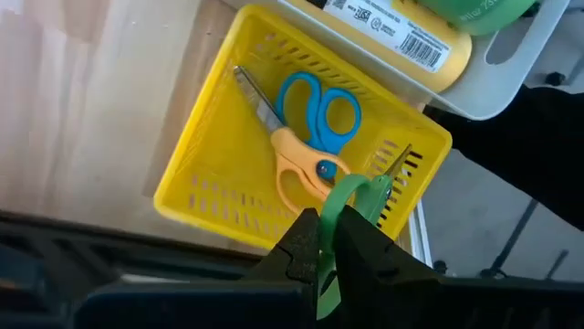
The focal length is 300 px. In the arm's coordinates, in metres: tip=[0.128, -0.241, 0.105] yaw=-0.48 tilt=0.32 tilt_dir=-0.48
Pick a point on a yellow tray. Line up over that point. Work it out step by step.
Yellow tray: pixel (210, 174)
Spot straight below the gripper: (259, 143)
Error right in the image ≈ -0.035 m
Error up in the image ≈ -0.018 m
Image right, in the arm's axes = (cos(yaw), sin(yaw)) = (cos(-0.48), sin(-0.48)) = (0.887, -0.462)
Image up, in the arm's axes = (-sin(yaw), cos(yaw)) = (0.462, 0.887)
Move = error right * image right + error up * image up = -0.035 * (0.887, -0.462) + (-0.018) * (0.462, 0.887) = (-0.039, 0.000) m
New position = tip + move = (0.128, -0.241) + (-0.039, 0.000) = (0.089, -0.241) m
Distance to move = sqrt((-0.039)^2 + 0.000^2) = 0.039 m
Lined up already (within 0.02 m)? 0.039 >= 0.02, so no
